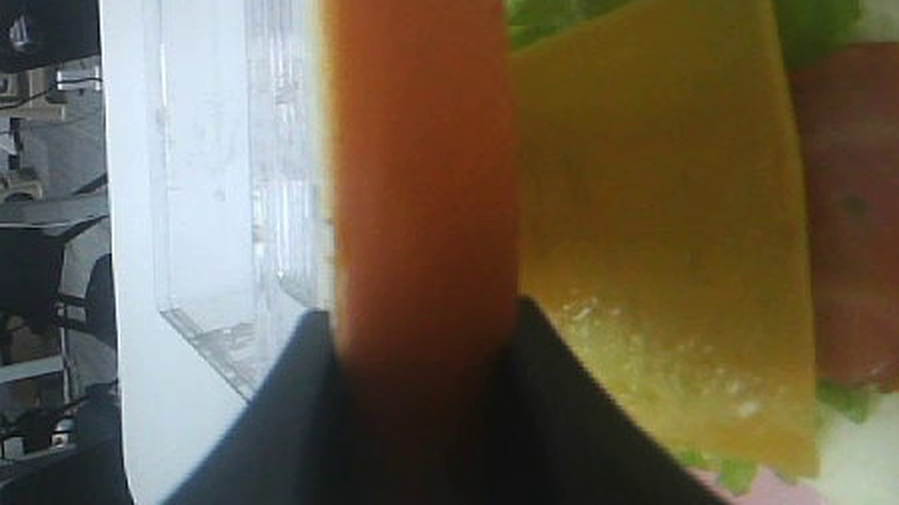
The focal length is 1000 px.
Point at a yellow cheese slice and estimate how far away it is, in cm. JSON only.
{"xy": [664, 238], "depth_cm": 17.3}
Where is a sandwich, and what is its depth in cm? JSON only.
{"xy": [780, 92], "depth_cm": 15.2}
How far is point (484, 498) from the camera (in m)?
0.089
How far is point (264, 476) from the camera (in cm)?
7.9
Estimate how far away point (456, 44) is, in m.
0.097
